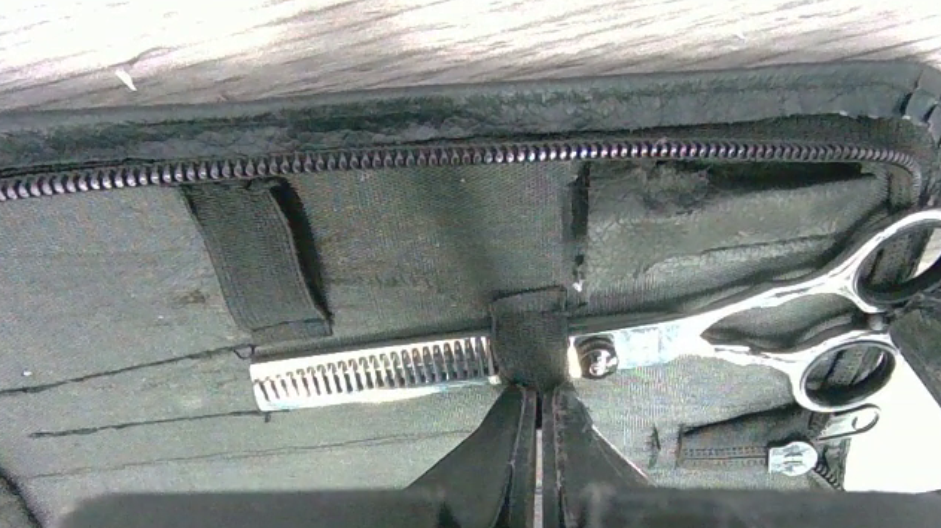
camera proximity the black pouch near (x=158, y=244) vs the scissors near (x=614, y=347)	the black pouch
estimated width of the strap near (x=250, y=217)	0.7 in
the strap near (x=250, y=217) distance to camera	4.3 in
